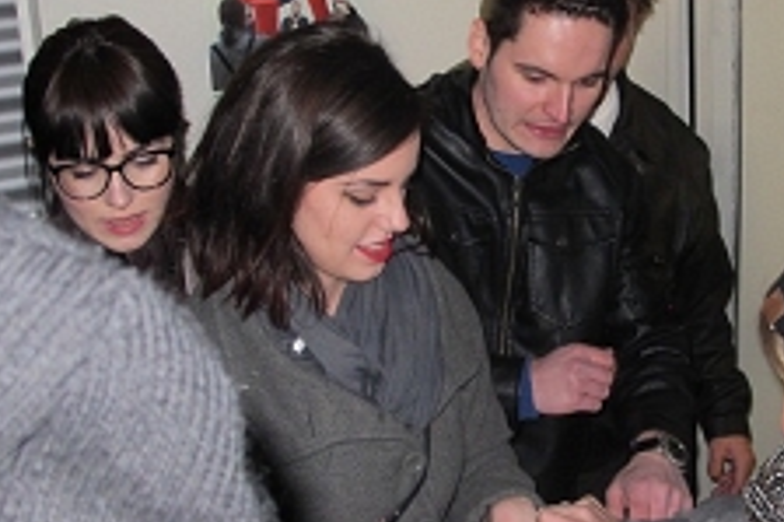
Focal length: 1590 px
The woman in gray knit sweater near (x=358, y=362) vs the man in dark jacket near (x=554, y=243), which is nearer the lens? The woman in gray knit sweater
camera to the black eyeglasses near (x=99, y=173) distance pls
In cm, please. 179.2 cm
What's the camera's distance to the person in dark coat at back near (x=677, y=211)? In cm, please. 224.5 cm
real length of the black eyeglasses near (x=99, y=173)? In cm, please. 13.7 cm
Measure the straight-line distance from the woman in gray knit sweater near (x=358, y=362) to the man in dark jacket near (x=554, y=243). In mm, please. 494 mm
